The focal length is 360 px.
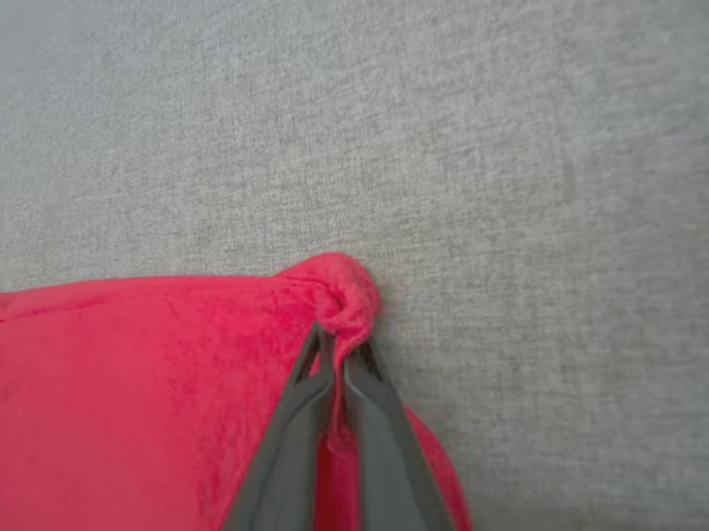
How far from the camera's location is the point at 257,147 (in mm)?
116

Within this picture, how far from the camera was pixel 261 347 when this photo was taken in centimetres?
9.8

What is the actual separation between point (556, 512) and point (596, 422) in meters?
0.020

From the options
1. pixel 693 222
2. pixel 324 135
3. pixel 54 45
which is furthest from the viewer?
pixel 54 45

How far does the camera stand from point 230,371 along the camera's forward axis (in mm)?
100

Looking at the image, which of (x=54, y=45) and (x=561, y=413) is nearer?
(x=561, y=413)

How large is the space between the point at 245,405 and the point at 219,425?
0.033 ft

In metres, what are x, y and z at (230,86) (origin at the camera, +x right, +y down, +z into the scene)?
(-0.044, -0.063, 0.124)

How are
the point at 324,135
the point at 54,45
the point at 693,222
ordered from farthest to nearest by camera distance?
the point at 54,45 → the point at 324,135 → the point at 693,222

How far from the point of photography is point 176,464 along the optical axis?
3.94 inches

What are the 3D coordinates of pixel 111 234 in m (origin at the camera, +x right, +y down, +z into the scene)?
(-0.099, -0.012, 0.141)

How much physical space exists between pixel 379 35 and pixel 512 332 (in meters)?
0.088

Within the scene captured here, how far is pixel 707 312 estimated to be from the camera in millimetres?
68

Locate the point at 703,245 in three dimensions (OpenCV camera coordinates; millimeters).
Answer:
(65, -4, 69)

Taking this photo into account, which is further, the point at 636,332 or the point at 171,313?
the point at 171,313

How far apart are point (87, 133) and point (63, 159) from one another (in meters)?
0.020

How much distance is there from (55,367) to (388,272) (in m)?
0.130

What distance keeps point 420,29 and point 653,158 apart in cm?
6.4

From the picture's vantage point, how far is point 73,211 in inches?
6.05

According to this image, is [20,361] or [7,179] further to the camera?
[7,179]

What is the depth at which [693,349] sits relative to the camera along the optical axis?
0.068 metres

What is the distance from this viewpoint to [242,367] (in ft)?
0.325

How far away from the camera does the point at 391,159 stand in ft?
0.314
